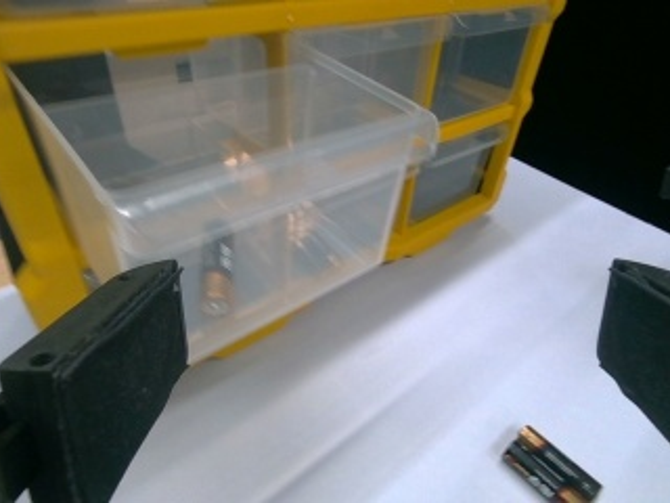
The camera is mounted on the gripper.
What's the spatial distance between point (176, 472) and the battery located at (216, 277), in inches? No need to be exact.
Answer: 6
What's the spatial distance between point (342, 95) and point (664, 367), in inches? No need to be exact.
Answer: 6
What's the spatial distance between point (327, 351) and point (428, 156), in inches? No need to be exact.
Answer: 7
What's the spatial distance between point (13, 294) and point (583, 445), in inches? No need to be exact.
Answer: 16
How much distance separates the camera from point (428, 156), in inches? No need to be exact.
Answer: 7
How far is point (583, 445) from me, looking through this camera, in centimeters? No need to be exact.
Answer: 28
